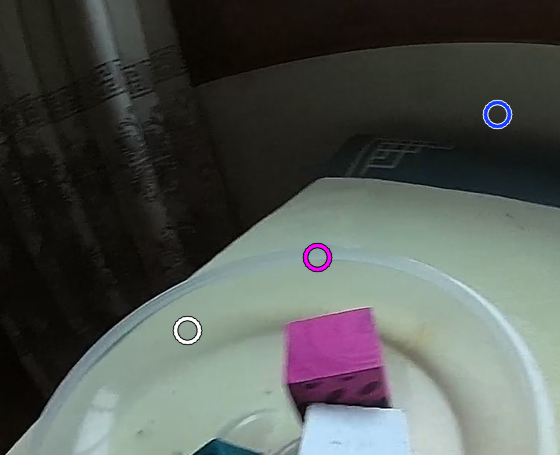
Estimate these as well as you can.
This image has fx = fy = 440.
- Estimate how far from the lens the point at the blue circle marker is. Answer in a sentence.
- Its depth is about 349 millimeters.
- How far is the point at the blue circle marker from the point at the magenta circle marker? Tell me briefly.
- ~232 millimeters
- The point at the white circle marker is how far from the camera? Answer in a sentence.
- It's roughly 234 millimeters from the lens.
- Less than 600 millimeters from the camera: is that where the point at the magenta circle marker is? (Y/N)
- Y
